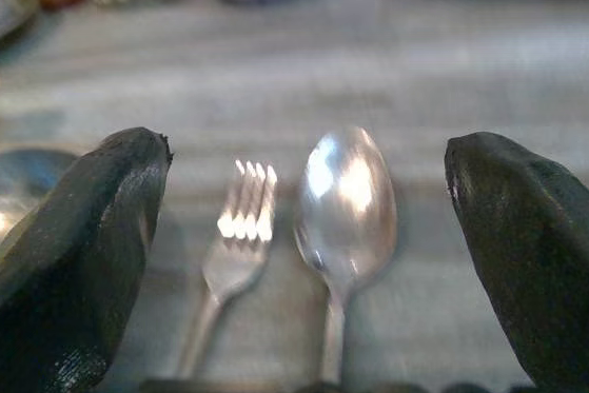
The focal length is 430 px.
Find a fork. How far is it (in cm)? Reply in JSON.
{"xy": [237, 254], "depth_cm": 16.8}
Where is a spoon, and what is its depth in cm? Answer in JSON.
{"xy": [345, 233], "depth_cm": 16.5}
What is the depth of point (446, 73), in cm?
25.8
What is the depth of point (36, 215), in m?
0.066
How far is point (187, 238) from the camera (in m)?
0.180
